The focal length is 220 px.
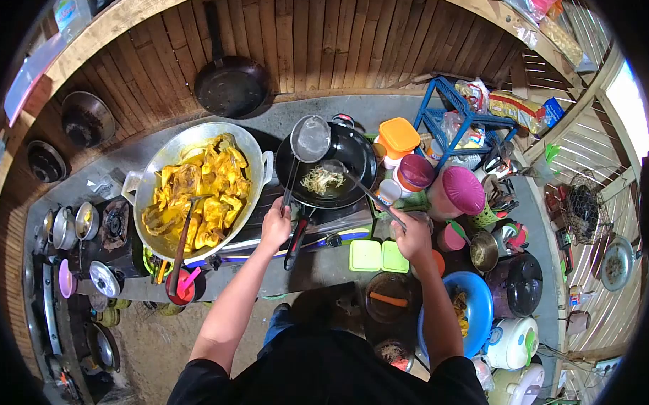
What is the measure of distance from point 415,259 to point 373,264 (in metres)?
0.316

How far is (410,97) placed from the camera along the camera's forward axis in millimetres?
788

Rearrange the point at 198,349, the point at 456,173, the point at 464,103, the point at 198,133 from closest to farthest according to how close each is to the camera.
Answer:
the point at 198,349 < the point at 464,103 < the point at 198,133 < the point at 456,173

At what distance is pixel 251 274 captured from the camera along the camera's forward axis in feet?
1.252

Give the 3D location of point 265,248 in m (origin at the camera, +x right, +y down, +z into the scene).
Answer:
(-0.119, 0.092, 0.426)

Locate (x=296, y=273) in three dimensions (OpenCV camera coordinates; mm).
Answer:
(-101, 259, 766)

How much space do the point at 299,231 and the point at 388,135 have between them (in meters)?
0.529

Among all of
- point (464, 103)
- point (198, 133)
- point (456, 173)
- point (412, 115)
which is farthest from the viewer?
point (412, 115)

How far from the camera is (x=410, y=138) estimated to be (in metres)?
0.811

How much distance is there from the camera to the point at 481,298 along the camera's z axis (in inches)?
25.80

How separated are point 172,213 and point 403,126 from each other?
937 mm

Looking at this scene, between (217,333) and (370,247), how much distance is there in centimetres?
57.6

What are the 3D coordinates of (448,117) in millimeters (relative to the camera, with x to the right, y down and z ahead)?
(503, -347, 734)

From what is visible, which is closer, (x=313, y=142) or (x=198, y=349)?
(x=198, y=349)

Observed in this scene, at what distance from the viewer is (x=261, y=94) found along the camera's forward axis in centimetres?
61.6

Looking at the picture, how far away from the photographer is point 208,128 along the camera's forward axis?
0.666 m

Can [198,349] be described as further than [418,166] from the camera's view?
No

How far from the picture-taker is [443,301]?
0.354m

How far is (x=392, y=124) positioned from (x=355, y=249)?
516mm

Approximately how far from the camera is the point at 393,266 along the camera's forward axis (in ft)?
2.375

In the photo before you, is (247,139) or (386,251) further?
(386,251)

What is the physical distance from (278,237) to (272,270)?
1.298 feet

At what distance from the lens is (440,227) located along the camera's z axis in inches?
31.61
